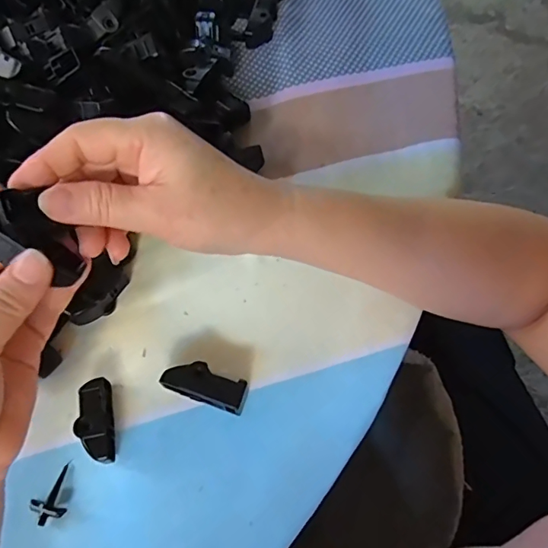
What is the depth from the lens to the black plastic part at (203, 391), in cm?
28.2
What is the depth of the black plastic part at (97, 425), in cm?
27.5
